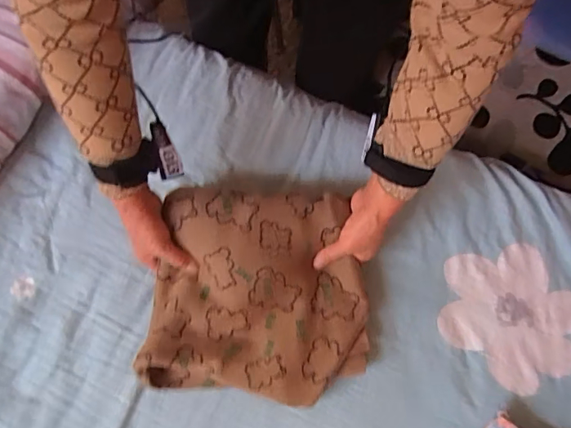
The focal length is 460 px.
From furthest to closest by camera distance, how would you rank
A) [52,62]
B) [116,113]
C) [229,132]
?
[229,132] → [116,113] → [52,62]

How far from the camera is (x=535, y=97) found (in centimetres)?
84.1

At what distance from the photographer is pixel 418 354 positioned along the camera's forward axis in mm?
609

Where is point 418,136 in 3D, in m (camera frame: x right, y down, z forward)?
(0.136, -0.078, 0.476)

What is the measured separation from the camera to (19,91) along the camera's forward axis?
670 mm

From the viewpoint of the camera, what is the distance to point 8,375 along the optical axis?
626 mm

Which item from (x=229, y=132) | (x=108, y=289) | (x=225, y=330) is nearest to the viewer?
(x=225, y=330)

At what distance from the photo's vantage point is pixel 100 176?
540mm

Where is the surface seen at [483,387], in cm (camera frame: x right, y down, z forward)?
(25.9, 22.8, 59.1)

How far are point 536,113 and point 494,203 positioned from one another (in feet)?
0.867

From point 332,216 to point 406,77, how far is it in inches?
7.94

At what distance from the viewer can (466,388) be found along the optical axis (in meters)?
0.592

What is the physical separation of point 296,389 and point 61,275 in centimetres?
36.6

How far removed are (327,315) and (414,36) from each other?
0.344 metres

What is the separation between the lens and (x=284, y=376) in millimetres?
577

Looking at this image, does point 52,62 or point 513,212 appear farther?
point 513,212

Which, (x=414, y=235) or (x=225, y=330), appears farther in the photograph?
(x=414, y=235)

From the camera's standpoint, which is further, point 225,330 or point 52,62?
point 225,330

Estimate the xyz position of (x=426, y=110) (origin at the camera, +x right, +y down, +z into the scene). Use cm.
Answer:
(13.7, -10.0, 45.5)

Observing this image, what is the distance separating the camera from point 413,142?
1.589ft

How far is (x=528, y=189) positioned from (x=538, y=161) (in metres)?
0.172

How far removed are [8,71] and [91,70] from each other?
282 mm

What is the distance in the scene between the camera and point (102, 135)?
502 mm
